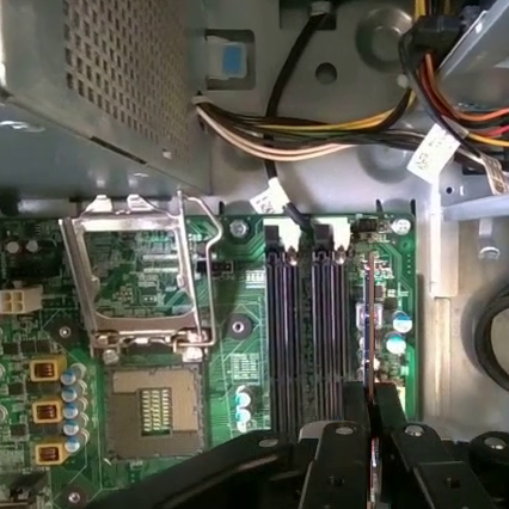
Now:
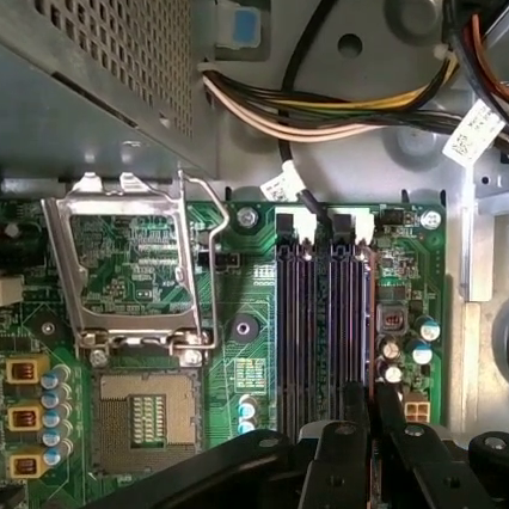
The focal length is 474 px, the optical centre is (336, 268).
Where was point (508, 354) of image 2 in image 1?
[475, 343]
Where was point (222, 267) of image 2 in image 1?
[218, 273]
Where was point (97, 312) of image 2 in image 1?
[108, 316]
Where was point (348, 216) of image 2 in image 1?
[327, 226]
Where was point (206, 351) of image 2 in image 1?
[205, 348]
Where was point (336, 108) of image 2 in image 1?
[315, 130]
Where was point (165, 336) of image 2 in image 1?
[169, 335]
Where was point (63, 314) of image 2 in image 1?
[78, 319]
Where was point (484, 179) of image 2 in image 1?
[448, 189]
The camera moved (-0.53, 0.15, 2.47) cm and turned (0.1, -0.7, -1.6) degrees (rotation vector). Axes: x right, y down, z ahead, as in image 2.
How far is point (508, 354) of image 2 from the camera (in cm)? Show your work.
In image 1: (475, 343)
Lens distortion: small
Corrected for the turn = (475, 343) rotated by (-0.1, 0.7, 1.6) degrees = (479, 348)
Parallax in x = 479 - 508 = -29 px
Pixels from centre = 479 - 336 = 143 px
Depth = (focal length × move right - pixels from centre × move ahead) / parallax = (474 × (-0.53) - 143 × 2.47) / (-29) = (-251.22 - 353.21) / (-29) = -604.43 / (-29) = 20.8 cm
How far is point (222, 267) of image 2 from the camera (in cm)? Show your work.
In image 1: (218, 273)
Lens distortion: small
Corrected for the turn = (218, 273) rotated by (-0.1, 0.7, 1.6) degrees = (224, 271)
Parallax in y = 271 - 267 = 4 px, too small to triangulate
Depth by eye ≈ 18.3 cm
